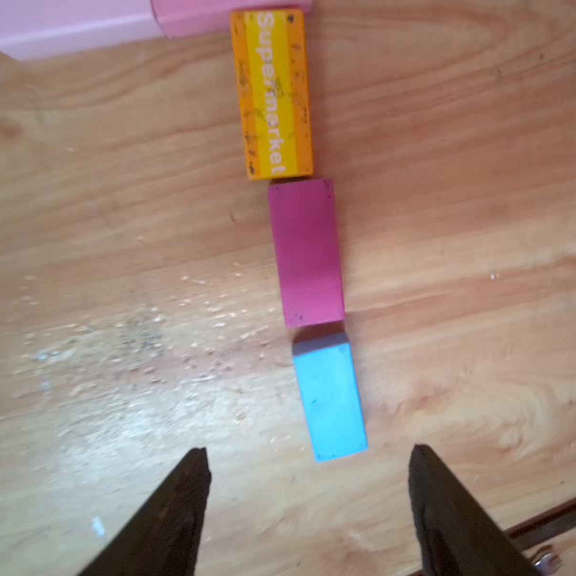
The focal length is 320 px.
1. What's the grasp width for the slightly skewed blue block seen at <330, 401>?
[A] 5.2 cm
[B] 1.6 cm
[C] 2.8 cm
C
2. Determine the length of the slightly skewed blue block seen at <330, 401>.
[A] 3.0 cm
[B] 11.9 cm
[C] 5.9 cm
C
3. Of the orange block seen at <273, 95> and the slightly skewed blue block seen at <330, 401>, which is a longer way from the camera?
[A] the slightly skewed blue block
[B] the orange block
A
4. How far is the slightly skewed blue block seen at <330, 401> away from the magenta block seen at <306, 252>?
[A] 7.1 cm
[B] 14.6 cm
A
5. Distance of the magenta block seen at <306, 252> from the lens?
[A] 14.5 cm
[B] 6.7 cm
A
